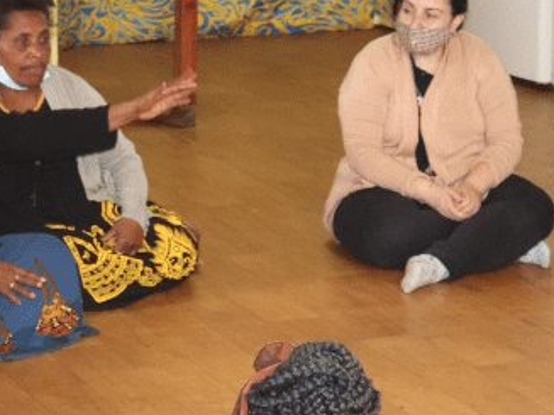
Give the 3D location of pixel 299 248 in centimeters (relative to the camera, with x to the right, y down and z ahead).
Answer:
(6, 11, 472)

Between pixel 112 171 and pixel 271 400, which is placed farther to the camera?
pixel 112 171

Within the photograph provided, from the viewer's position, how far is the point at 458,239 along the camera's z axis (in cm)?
444

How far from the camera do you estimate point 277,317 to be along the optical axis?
13.7ft

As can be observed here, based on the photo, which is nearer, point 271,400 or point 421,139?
point 271,400

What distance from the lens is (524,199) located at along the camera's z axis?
4.54 meters

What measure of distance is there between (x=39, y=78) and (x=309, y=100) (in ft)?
7.80

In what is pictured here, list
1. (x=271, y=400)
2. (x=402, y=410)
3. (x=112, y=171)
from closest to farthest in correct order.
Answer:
1. (x=271, y=400)
2. (x=402, y=410)
3. (x=112, y=171)

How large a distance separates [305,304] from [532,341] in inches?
22.0

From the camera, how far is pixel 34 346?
3.91 m

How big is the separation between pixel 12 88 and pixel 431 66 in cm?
111

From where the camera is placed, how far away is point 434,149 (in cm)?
460

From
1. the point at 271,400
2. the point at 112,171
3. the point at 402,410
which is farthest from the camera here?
the point at 112,171

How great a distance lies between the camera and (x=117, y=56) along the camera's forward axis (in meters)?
7.23

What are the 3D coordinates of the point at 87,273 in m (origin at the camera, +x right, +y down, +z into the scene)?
(-0.45, 0.16, 4.09)

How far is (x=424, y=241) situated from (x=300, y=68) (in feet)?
8.61

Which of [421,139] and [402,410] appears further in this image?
[421,139]

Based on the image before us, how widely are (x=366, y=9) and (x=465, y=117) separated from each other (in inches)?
133

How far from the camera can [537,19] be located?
6467 mm

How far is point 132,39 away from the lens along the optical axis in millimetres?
7532

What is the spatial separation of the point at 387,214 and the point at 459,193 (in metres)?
0.19

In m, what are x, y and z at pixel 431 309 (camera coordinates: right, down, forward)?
(0.37, 0.24, 4.26)

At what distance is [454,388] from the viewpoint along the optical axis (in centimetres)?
375
